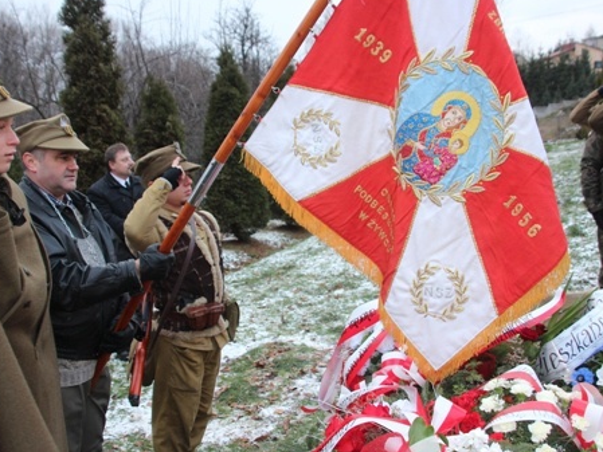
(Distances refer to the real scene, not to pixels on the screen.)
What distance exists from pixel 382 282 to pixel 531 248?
0.68 meters

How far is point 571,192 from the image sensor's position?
36.1 feet

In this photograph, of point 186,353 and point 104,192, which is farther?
point 104,192

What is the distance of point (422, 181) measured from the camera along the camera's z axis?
2.65 meters

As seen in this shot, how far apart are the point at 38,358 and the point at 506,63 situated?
240cm

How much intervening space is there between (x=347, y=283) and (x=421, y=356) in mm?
5659

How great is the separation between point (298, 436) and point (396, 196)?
216 centimetres

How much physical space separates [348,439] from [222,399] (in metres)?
2.80

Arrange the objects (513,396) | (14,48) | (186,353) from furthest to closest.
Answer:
(14,48), (186,353), (513,396)

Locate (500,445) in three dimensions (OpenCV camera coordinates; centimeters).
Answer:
(72, 80, 202)

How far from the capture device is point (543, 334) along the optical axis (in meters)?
3.06

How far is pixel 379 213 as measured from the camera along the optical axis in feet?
8.79

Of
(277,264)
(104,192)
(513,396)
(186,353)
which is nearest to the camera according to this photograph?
(513,396)

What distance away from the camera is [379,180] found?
268cm

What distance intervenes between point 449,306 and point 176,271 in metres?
1.50

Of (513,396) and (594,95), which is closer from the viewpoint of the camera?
(513,396)

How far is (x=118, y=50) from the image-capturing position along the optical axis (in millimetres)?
22836

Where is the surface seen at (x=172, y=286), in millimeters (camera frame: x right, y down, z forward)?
(-752, 353, 3190)

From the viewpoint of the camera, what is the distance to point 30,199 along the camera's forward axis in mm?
2482

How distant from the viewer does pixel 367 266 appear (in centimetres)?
264

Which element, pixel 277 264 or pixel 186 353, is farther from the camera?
pixel 277 264

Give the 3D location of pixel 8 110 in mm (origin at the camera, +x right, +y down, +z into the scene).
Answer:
(-1084, -427, 2025)

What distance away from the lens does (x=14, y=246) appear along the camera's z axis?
1.91 metres
